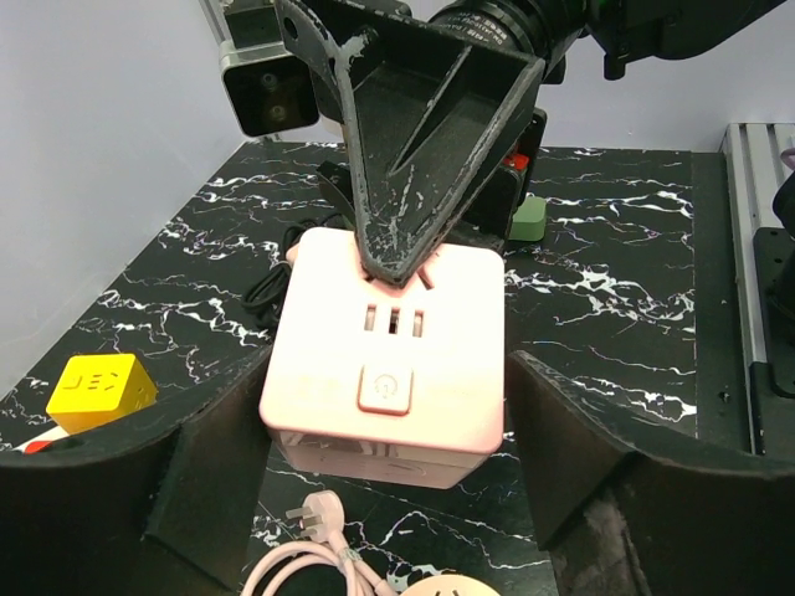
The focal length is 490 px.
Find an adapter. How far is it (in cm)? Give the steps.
Pixel: (381, 390)
Edge pixels: (275, 344), (502, 374)
Apparent size = sqrt((502 - 275)**2 + (374 - 344)**2) = 229 px
Real size ~ 5.7 cm
Depth = focal length * real size / apparent size = 490 * 5.7 / 229 = 12.2 cm
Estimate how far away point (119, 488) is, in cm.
6.4
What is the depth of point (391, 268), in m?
0.125
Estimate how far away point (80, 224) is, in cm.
61.1
